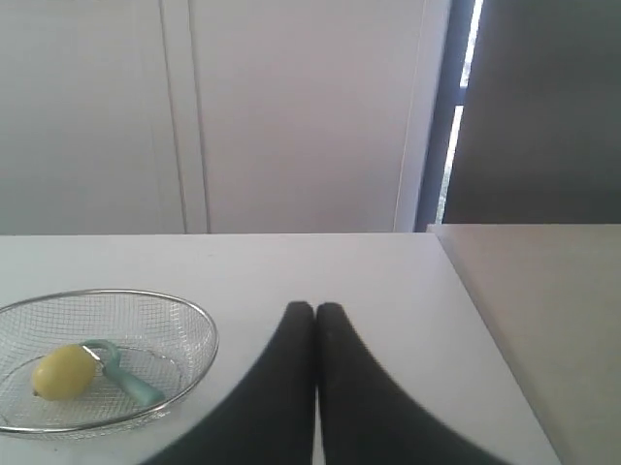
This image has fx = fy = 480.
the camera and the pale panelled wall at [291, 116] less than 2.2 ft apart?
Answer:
nope
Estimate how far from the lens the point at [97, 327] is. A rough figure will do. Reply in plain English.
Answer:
The point at [97, 327] is at a depth of 2 ft.
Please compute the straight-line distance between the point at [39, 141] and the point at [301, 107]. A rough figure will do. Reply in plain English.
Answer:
The real-world distance between the point at [39, 141] and the point at [301, 107] is approximately 2 ft.
